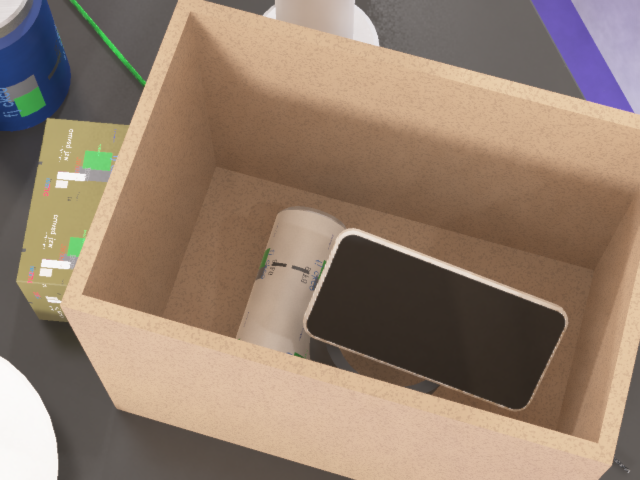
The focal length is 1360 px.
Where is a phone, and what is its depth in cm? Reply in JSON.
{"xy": [434, 320], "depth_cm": 83.6}
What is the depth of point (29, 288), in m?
0.889
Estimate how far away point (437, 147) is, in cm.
85.8
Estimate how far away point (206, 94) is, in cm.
88.6
